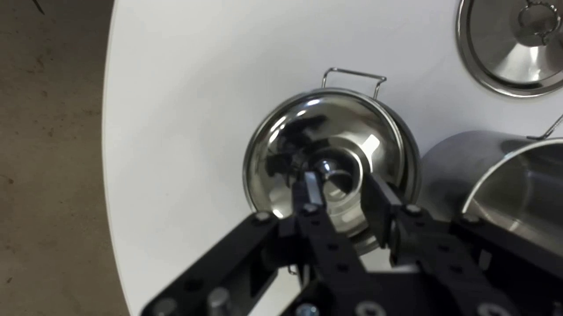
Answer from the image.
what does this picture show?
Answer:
it's a view from above of a black gripper over a shiny metal pot with a lid, with more metal cookware nearby on a white table.
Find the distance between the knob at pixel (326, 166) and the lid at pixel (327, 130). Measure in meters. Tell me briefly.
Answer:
About 0.021m apart.
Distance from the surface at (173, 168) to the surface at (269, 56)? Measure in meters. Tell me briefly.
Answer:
Roughly 0.103m.
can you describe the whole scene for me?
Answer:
a black robot gripper is reaching over some shiny metal cookware on a white table with a curved edge. there's a lidded pot in the middle, with another lid and an open pot off to the right. a brownish floor shows on the left.
